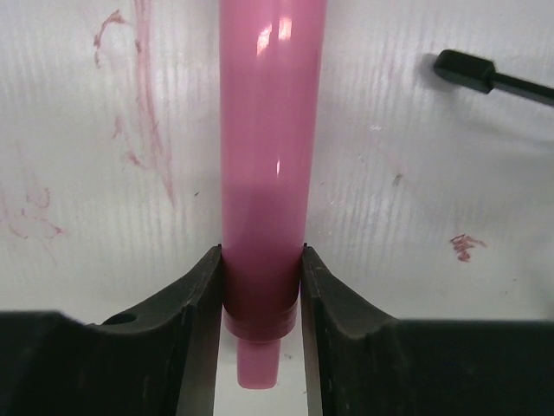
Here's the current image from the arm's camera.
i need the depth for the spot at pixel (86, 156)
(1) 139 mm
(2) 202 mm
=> (1)
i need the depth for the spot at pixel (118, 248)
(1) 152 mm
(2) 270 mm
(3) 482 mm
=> (1)
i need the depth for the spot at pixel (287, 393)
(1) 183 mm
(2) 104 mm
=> (1)
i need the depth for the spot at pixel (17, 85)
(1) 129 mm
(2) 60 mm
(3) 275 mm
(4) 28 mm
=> (1)
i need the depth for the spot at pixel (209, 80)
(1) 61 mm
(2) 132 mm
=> (2)
